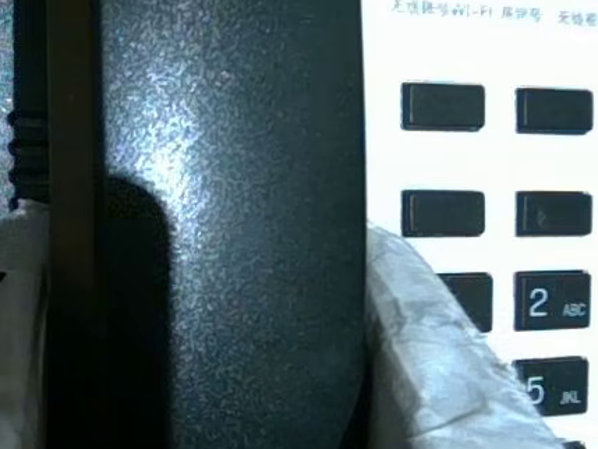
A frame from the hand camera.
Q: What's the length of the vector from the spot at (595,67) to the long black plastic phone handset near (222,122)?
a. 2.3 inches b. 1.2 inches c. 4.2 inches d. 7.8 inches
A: c
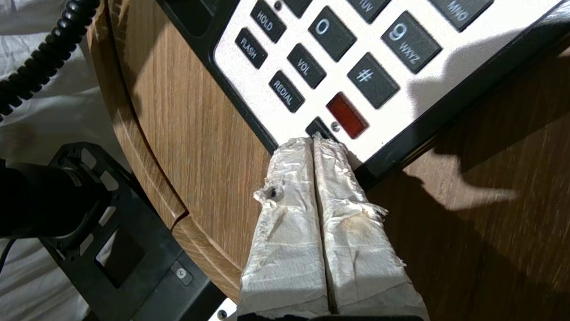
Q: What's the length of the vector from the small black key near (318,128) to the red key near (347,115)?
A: 0.5 inches
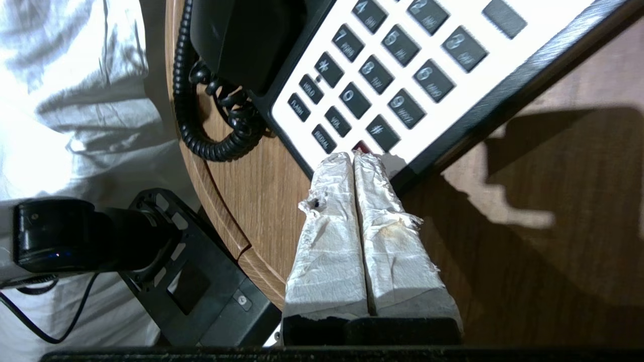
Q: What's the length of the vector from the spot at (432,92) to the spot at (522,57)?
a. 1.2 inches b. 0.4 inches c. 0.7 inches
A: a
